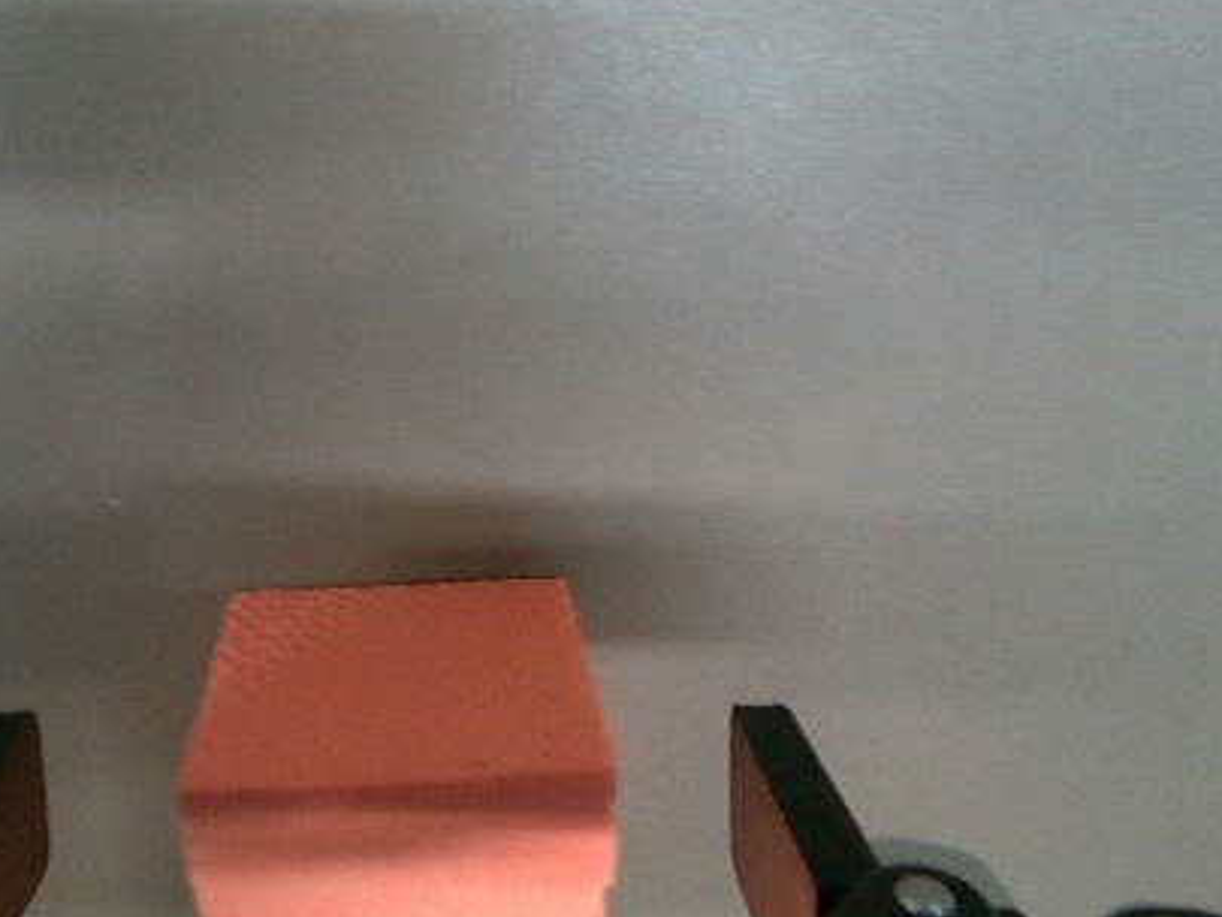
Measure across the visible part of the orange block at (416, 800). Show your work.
Actual size: about 5.7 cm
Endpoints: (182, 800), (617, 800)
Apparent size = 617 - 182 = 435 px
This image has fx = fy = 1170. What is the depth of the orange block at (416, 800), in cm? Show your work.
Distance from the camera = focal length * actual size / apparent size = 1170 * 5.7 / 435 = 15.3 cm
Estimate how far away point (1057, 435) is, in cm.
21.2
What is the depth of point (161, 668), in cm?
21.2
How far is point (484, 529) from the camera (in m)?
0.21
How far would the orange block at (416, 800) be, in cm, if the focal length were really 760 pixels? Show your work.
Distance from the camera = focal length * actual size / apparent size = 760 * 5.7 / 435 = 10.0 cm
